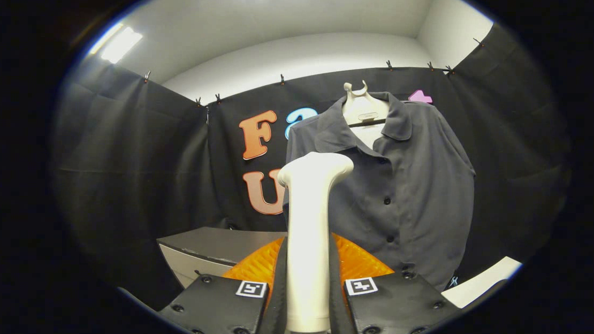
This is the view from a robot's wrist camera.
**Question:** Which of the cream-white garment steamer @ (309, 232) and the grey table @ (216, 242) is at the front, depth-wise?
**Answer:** the cream-white garment steamer

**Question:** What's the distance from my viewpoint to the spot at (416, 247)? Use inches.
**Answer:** ~11 in

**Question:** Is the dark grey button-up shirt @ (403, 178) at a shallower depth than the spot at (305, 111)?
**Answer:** yes

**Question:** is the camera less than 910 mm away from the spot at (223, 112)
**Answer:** no

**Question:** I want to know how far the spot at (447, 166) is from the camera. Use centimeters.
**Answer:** ~30 cm

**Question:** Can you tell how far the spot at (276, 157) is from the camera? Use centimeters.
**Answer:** ~111 cm

